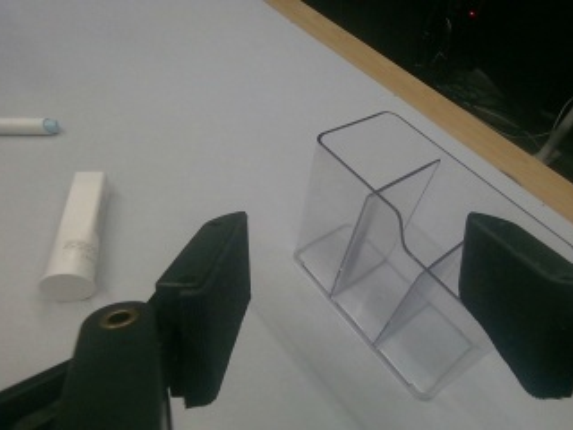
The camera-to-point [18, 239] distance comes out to 255 mm.
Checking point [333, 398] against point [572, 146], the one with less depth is point [333, 398].
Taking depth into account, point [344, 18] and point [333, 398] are 1754 mm apart.
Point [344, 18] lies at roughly 1667 mm from the camera.
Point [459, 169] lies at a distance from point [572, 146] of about 2030 mm.
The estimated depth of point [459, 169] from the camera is 208 mm.
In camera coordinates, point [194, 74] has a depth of 417 mm.
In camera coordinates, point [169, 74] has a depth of 410 mm.
